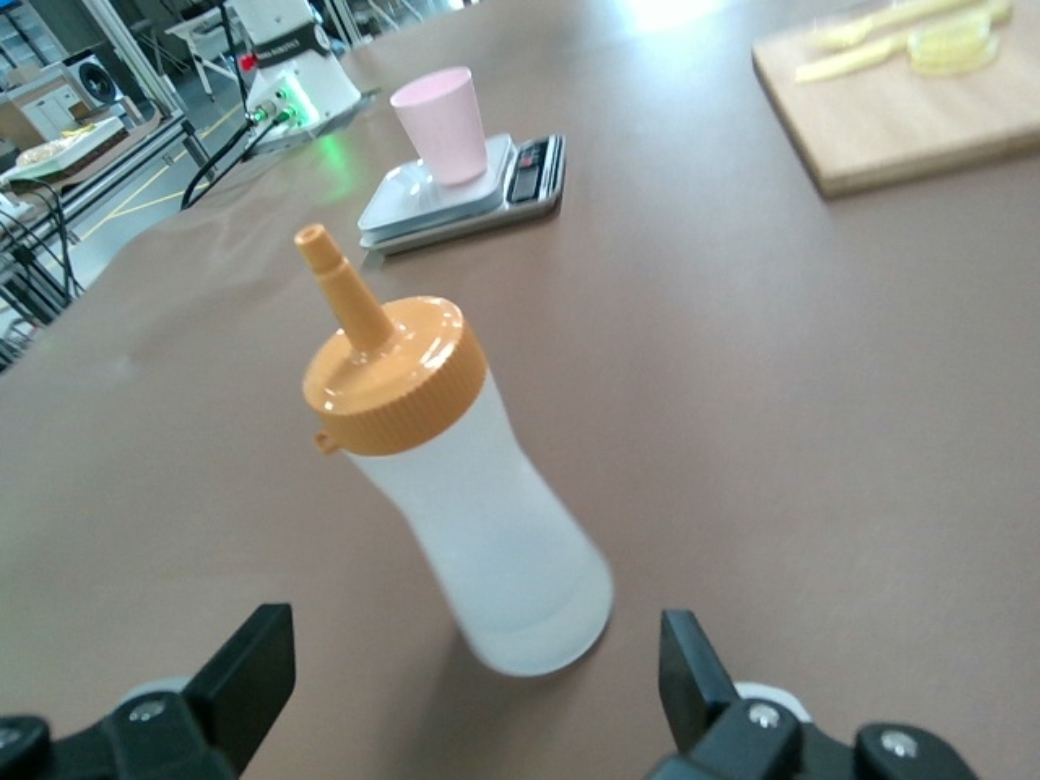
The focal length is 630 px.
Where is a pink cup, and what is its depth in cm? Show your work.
Pixel: (439, 112)
Endpoints: (427, 75), (454, 184)
Apparent span = √((454 - 427)² + (184 - 75)²) = 112 px
Physical span ≈ 10.1 cm
Depth = focal length · physical span / apparent span = 630 · 10.1 / 112 = 56.8 cm
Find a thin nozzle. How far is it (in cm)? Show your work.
Pixel: (355, 307)
Endpoints: (302, 229), (380, 345)
Apparent span = √((380 - 302)² + (345 - 229)²) = 140 px
Physical span ≈ 3.8 cm
Depth = focal length · physical span / apparent span = 630 · 3.8 / 140 = 17.1 cm
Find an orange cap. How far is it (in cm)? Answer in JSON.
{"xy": [398, 374], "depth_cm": 17.2}
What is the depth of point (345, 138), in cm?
100.2
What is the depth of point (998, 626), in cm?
22.3
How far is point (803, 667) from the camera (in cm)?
23.4
